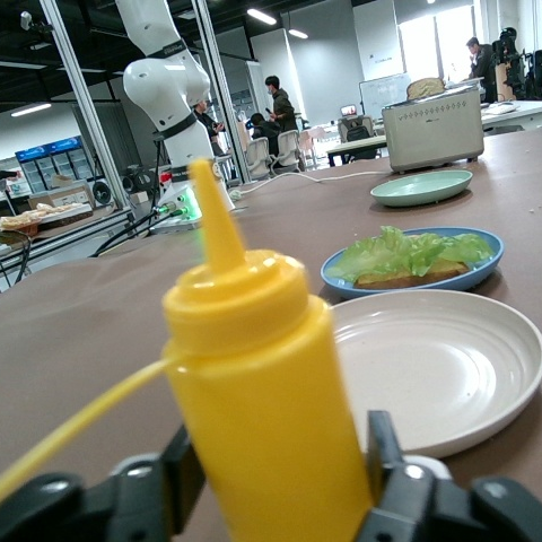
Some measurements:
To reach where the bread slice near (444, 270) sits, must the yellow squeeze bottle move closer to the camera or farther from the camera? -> Farther.
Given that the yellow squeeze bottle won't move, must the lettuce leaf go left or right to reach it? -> Left.
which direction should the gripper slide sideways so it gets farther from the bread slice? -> Left.
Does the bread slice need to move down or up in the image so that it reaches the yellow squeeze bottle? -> Down.
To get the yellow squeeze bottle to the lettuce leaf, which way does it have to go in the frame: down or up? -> Up.
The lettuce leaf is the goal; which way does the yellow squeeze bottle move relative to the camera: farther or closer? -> Farther.
